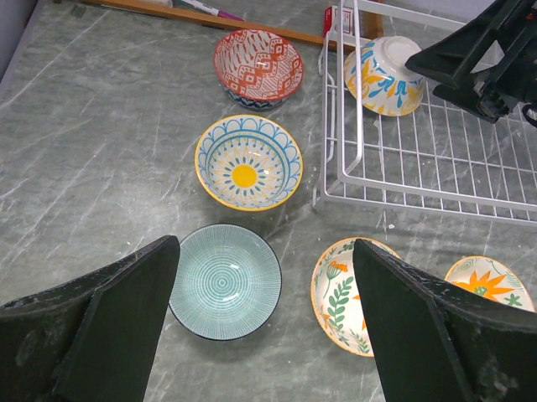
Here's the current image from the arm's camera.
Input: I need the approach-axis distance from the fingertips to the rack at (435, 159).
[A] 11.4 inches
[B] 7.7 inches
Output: [A]
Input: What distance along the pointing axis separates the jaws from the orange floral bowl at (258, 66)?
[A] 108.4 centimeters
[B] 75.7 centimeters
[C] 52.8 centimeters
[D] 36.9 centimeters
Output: [D]
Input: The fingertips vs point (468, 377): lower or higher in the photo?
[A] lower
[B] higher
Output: [B]
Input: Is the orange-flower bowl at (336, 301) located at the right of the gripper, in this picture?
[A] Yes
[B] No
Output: [A]
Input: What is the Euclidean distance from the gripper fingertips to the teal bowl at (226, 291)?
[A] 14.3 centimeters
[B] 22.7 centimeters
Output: [B]
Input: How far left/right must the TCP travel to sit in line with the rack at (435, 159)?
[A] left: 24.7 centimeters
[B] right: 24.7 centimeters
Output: [B]
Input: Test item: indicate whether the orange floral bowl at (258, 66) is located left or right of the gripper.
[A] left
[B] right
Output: [A]
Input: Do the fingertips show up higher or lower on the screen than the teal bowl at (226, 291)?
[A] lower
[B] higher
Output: [B]
